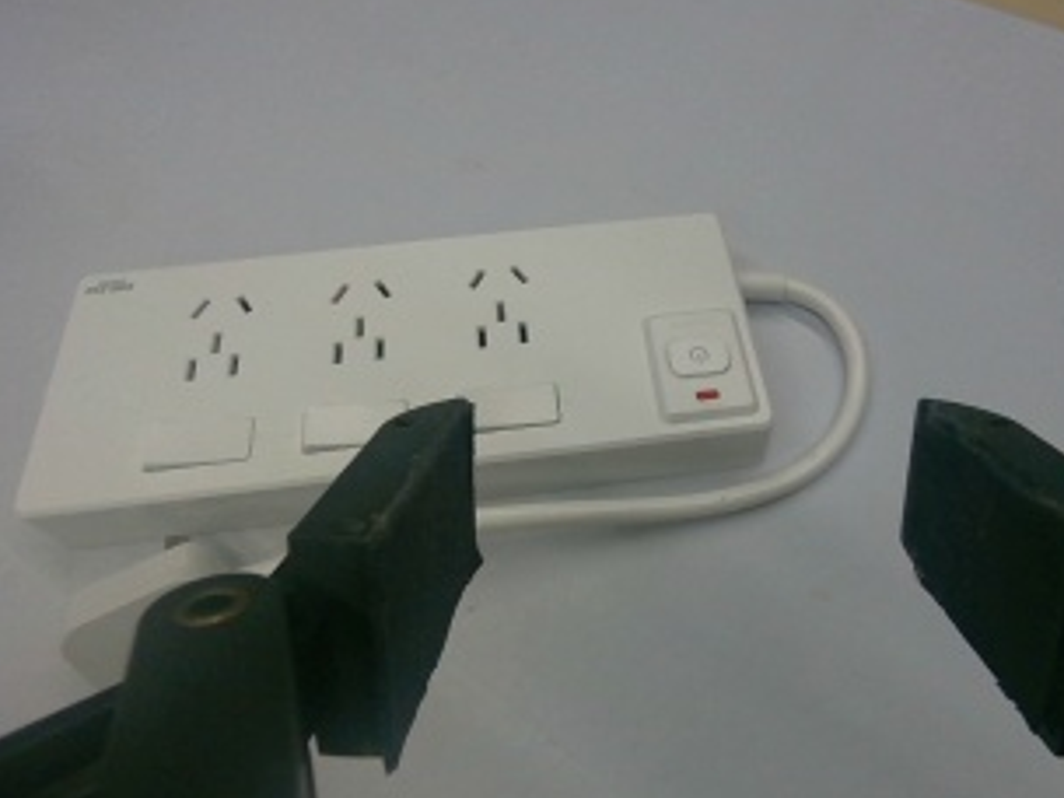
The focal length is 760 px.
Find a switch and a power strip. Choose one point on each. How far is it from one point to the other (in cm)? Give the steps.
Switch: pixel (204, 442), depth ≈ 21.6 cm
Power strip: pixel (239, 365), depth ≈ 23.0 cm
Offset across the image ≈ 2.3 cm
Depth offset = 23.0 − 21.6 = 1.4 cm
Total distance = √(offset across the image² + depth offset²) = √(2.3² + 1.4²) = 2.7 cm
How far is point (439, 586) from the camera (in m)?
0.085
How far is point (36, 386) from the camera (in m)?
0.255
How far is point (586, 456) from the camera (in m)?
0.219
